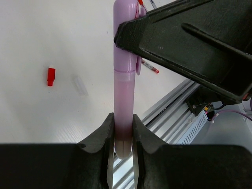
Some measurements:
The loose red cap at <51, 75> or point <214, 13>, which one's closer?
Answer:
Point <214, 13>
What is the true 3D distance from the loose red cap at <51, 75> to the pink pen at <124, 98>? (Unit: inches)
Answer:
9.3 inches
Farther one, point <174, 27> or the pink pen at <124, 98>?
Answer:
The pink pen at <124, 98>
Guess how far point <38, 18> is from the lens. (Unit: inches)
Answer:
12.1 inches
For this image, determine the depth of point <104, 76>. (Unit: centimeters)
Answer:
36.4 centimeters
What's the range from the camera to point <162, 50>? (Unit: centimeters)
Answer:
8.4 centimeters
